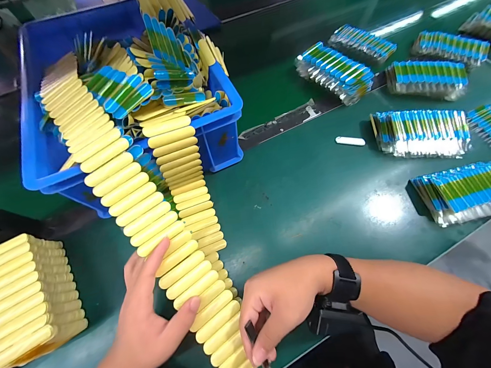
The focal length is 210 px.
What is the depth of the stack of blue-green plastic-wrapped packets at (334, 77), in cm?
50.2
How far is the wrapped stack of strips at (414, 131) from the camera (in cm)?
43.1
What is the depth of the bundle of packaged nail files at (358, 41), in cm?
57.1
